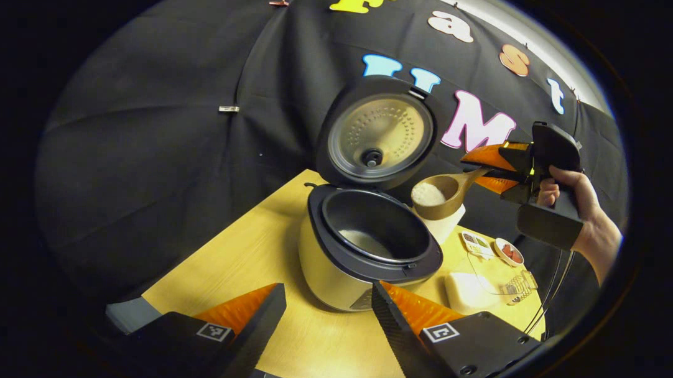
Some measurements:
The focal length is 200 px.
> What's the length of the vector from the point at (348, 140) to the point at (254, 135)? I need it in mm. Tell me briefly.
approx 640 millimetres
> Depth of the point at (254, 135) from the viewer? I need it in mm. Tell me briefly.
Close to 826 millimetres.
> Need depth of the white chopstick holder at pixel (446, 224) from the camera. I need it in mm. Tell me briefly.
547 millimetres from the camera.
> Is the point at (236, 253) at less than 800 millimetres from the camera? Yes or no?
yes
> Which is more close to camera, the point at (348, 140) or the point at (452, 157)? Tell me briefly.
I'd say the point at (348, 140).
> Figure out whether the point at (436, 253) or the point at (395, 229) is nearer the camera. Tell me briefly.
The point at (436, 253), by the look of it.
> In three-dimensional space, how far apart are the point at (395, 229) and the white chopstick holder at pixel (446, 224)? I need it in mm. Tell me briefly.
They're about 252 millimetres apart.
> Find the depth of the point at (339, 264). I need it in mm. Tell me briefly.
Roughly 235 millimetres.
